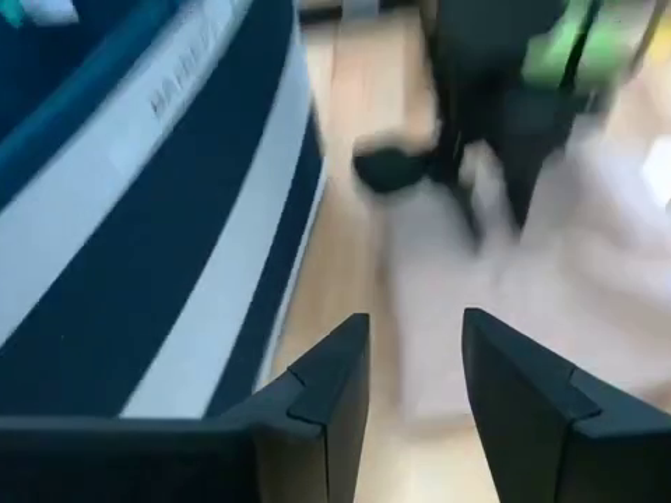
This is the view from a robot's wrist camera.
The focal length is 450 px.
z offset the towel located at <599, 280> from pixel <351, 350> (centimeters) = 23.1
pixel <97, 330> range from camera (centimeters) = 16.1
pixel <136, 315> distance from viewpoint (centimeters) = 17.9
extra depth of pixel <389, 438> over pixel <551, 391> (centimeters) = 22.7
lens-to-pixel <431, 288> distance (centimeters) = 34.7
the towel located at <599, 280>–pixel <474, 248> distance (centimeters) = 9.4
pixel <474, 248> depth value (centimeters) = 35.5
